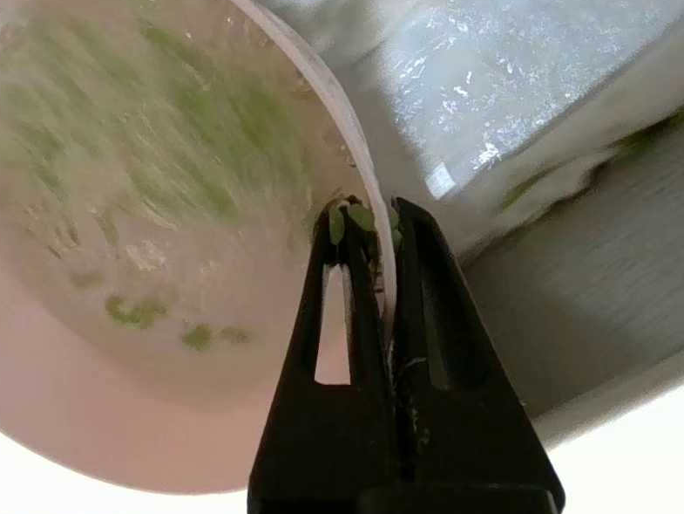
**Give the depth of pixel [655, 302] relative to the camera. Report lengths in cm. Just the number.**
27.6

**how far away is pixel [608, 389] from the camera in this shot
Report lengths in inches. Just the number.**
10.4

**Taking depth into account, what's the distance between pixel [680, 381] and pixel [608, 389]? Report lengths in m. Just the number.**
0.030

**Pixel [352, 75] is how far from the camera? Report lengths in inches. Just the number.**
15.1

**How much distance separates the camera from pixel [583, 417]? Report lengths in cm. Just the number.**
26.5

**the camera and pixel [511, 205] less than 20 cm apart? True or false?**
false

